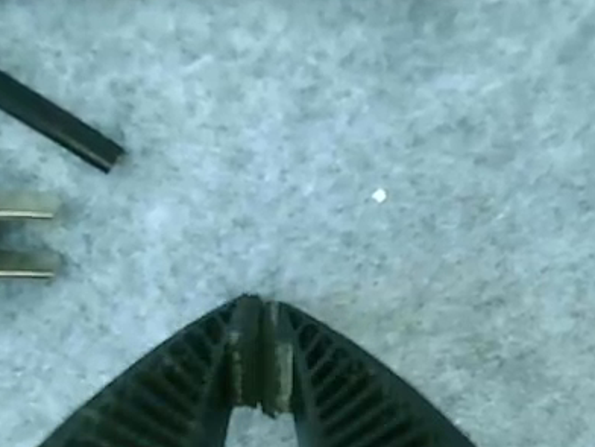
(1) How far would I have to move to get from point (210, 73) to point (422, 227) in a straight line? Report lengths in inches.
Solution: 1.7 inches
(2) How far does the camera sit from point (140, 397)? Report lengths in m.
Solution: 0.097 meters
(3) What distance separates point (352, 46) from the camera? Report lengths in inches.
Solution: 3.9 inches
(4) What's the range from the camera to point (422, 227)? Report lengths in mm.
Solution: 115 millimeters
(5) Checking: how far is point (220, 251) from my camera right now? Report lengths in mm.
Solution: 120 millimeters
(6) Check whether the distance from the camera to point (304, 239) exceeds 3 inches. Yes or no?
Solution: Yes
